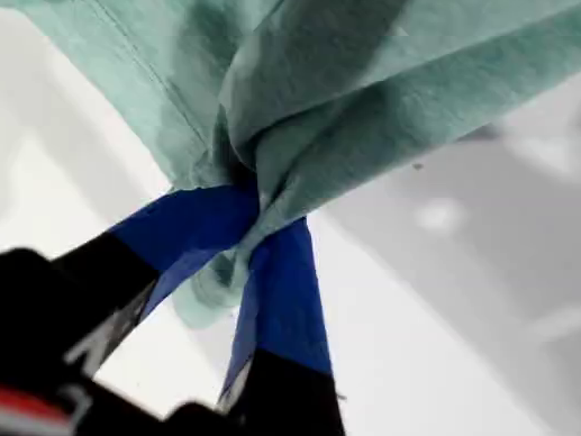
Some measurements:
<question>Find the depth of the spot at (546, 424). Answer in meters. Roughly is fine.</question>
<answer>0.17 m</answer>
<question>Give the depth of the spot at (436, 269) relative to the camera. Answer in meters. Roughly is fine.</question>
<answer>0.16 m</answer>
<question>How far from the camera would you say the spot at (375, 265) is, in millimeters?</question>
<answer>165 mm</answer>
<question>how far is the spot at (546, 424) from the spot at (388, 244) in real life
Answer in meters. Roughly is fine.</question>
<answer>0.07 m</answer>
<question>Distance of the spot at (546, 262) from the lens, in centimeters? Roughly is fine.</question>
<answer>14 cm</answer>
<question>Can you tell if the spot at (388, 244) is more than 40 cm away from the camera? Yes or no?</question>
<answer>no</answer>
